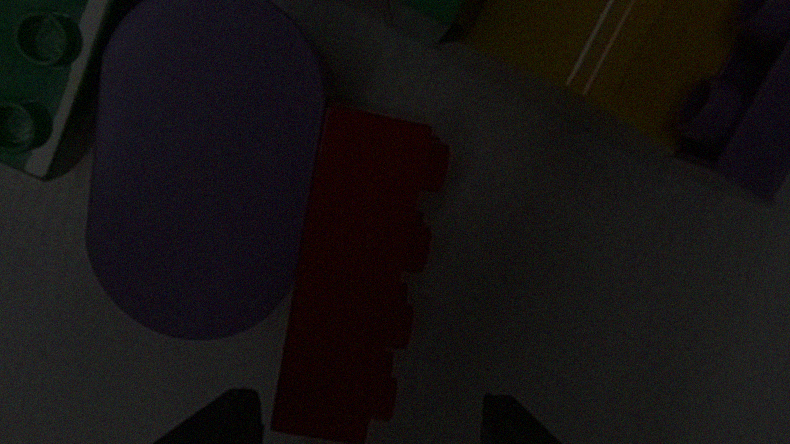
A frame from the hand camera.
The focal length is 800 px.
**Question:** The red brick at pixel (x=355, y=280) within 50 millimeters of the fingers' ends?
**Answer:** yes

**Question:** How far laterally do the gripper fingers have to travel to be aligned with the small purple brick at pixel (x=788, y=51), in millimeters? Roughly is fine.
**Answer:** right by 60 millimeters

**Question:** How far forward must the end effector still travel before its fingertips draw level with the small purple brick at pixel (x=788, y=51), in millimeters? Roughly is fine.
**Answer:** 18 millimeters

